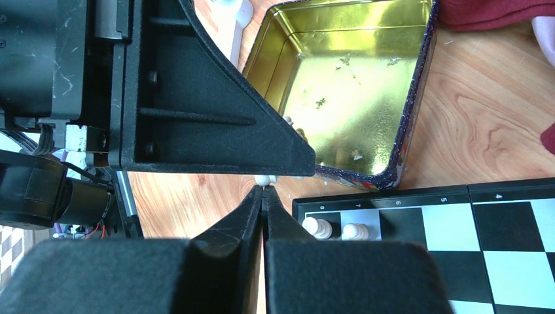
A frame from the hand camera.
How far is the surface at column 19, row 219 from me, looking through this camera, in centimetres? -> 30.7 cm
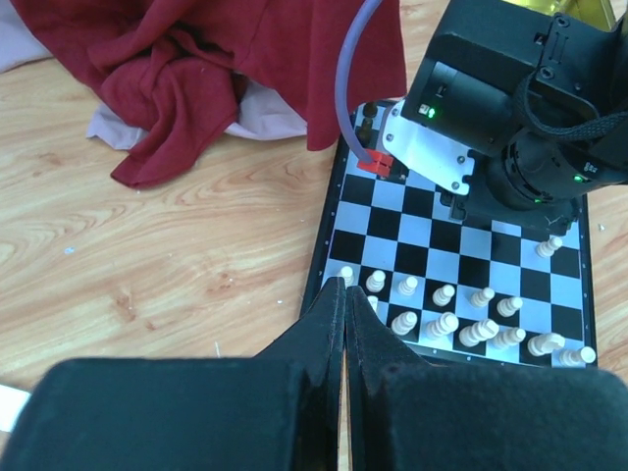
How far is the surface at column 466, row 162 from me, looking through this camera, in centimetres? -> 30.3 cm
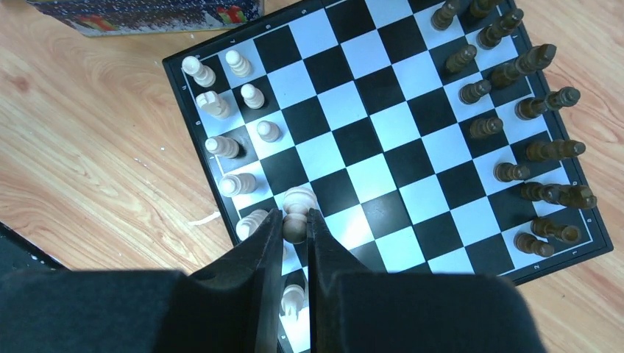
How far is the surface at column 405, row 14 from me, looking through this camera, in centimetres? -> 25.4 cm
